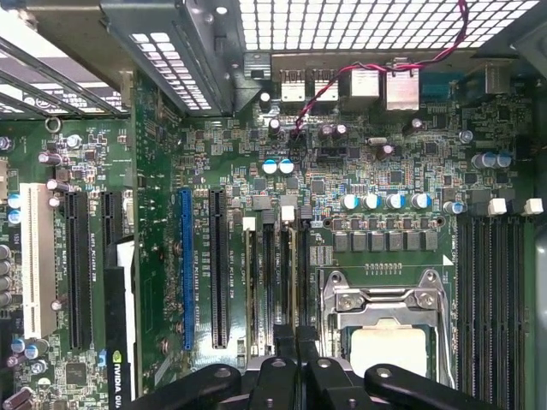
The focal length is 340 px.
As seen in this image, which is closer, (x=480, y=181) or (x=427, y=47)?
(x=427, y=47)

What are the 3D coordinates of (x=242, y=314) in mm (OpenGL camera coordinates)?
(-18, -64, -197)

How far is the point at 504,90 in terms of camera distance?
0.174m

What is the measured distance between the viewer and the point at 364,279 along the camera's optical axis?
0.198m

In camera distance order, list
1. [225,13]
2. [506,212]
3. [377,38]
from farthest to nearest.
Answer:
1. [506,212]
2. [377,38]
3. [225,13]

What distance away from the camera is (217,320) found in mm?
191

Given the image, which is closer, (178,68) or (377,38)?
(178,68)

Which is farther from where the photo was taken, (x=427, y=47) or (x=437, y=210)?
(x=437, y=210)

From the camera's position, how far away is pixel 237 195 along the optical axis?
198 mm

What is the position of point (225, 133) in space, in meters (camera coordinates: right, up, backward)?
(-0.028, 0.042, -0.198)

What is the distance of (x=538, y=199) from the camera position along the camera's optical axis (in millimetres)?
181

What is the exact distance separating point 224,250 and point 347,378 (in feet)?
0.369

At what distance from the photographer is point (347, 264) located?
0.649 ft

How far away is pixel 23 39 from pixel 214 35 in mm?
65

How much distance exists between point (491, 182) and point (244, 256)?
0.152 meters

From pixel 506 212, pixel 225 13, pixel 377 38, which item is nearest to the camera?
pixel 225 13

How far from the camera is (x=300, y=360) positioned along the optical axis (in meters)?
0.116

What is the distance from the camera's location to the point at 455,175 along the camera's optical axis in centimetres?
19.9

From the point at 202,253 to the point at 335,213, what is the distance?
3.19 inches

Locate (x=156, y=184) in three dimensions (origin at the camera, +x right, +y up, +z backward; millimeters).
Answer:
(-50, 9, -145)

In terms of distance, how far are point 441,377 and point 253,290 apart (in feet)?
0.394

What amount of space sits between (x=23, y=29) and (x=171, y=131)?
0.245 ft

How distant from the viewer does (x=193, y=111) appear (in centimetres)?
18.8
